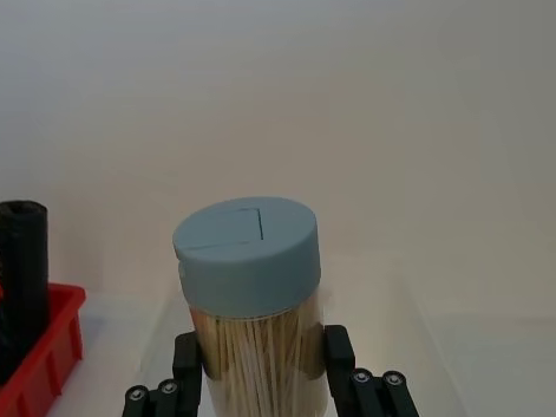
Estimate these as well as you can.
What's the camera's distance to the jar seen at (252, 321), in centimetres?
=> ~13.5 centimetres
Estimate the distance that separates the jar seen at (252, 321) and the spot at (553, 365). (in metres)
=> ~0.452 metres
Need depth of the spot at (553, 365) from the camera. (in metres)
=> ~0.471 metres
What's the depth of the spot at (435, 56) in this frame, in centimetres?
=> ~43.1 centimetres
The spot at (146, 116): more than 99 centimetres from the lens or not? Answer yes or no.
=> no
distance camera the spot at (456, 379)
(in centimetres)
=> ~44.8 centimetres
